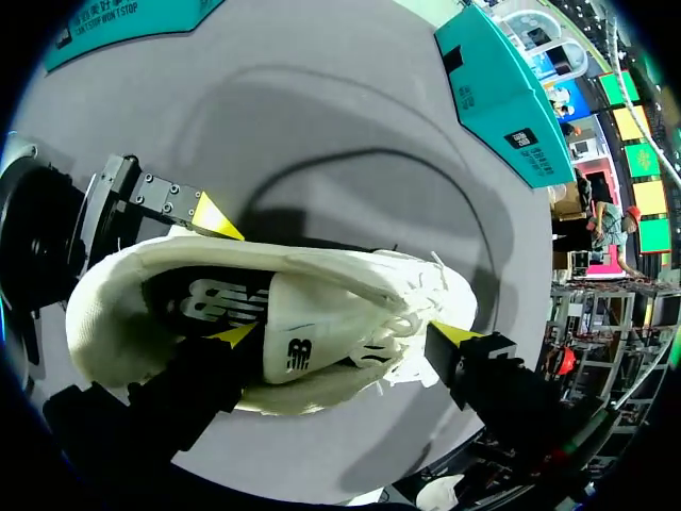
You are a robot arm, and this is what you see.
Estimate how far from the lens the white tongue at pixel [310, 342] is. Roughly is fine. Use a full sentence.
In this image, the depth of the white tongue at pixel [310, 342] is roughly 93 millimetres.
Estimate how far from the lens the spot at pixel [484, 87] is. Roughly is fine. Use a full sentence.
In this image, the depth of the spot at pixel [484, 87] is roughly 232 millimetres.
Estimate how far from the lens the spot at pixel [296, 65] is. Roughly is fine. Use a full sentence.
In this image, the depth of the spot at pixel [296, 65] is roughly 178 millimetres.
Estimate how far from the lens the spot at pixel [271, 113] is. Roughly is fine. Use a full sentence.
In this image, the depth of the spot at pixel [271, 113] is roughly 169 millimetres.
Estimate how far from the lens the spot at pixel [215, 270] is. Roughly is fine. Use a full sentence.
In this image, the depth of the spot at pixel [215, 270] is roughly 109 millimetres.
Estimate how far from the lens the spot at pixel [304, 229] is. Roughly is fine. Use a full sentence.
In this image, the depth of the spot at pixel [304, 229] is roughly 180 millimetres.
